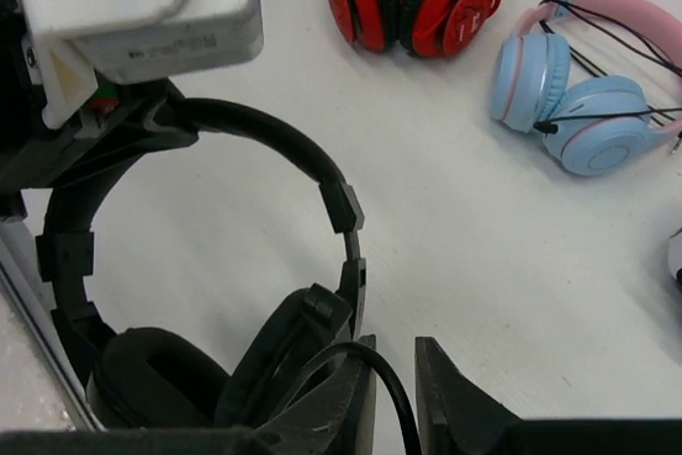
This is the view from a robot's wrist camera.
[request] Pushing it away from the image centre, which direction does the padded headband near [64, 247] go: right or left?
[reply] Left.
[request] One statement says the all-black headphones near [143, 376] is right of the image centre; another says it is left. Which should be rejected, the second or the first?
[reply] The first.
